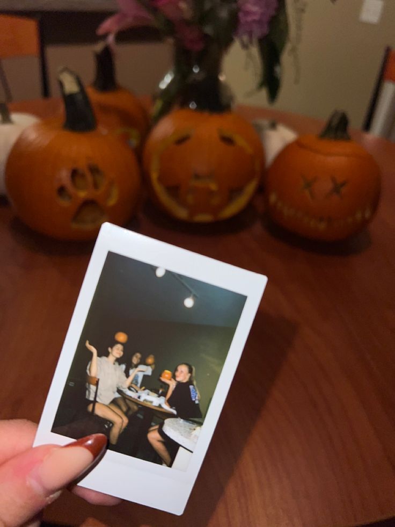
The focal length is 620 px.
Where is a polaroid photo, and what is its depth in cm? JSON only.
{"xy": [150, 363], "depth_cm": 20.5}
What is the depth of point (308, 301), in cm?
26.7
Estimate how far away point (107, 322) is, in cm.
20.4
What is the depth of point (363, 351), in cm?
24.4
